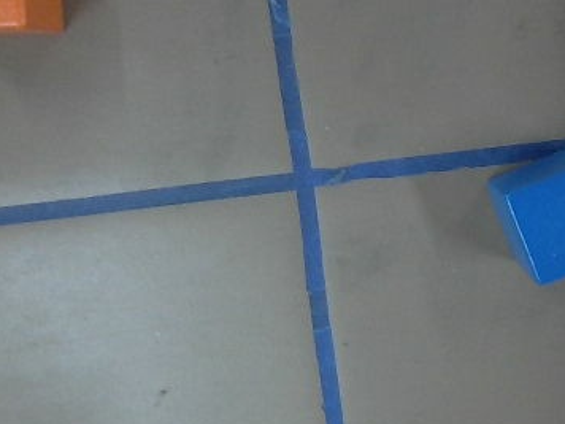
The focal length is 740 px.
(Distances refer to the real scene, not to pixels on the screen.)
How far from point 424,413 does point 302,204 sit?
138mm

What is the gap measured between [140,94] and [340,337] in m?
0.17

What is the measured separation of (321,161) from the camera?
15.50 inches

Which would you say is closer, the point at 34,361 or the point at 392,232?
the point at 392,232

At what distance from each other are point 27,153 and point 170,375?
5.65 inches

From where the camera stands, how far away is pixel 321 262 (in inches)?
15.90

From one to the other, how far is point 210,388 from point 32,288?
0.11 m

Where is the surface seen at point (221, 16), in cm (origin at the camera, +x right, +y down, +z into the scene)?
(-3.1, -10.1, 38.5)

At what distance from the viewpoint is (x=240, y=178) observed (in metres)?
0.40

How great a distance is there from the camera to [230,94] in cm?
39.2

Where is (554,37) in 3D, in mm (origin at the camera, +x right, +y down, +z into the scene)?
(142, -91, 372)

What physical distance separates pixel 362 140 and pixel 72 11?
164mm

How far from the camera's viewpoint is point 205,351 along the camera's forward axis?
1.372 feet

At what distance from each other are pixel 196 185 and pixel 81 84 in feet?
0.26

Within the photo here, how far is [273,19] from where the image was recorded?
0.38 metres

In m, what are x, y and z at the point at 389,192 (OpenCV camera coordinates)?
(0.058, -0.010, 0.394)

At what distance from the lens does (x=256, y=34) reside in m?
0.39

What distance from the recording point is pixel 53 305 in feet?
1.38

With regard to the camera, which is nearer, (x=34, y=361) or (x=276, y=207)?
(x=276, y=207)

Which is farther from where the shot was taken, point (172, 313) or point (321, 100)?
point (172, 313)

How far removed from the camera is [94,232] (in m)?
0.41
